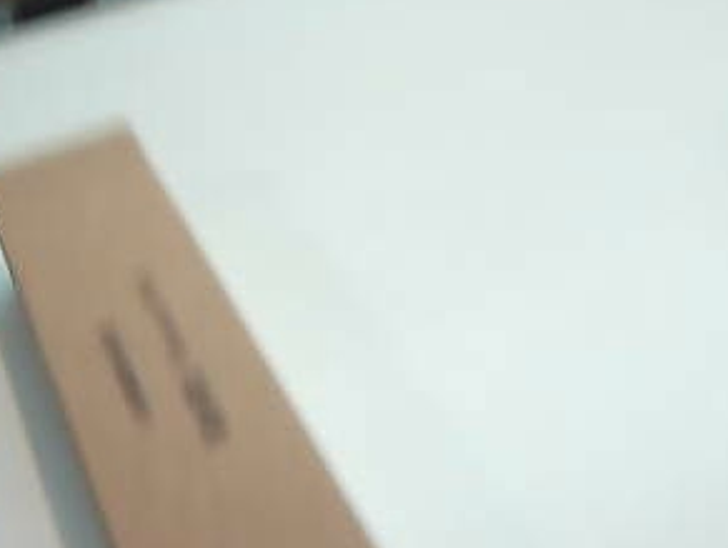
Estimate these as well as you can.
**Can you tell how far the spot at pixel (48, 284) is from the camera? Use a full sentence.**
The spot at pixel (48, 284) has a depth from the camera of 0.415 m.

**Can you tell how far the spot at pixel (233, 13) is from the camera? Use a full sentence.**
The spot at pixel (233, 13) has a depth from the camera of 0.675 m.

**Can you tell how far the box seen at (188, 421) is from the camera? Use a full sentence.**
The box seen at (188, 421) has a depth from the camera of 0.362 m.

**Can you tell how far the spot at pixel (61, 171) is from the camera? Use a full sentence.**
The spot at pixel (61, 171) has a depth from the camera of 0.464 m.

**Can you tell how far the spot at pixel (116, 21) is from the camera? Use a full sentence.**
The spot at pixel (116, 21) has a depth from the camera of 0.681 m.

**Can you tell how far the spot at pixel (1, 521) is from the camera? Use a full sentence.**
The spot at pixel (1, 521) has a depth from the camera of 0.422 m.

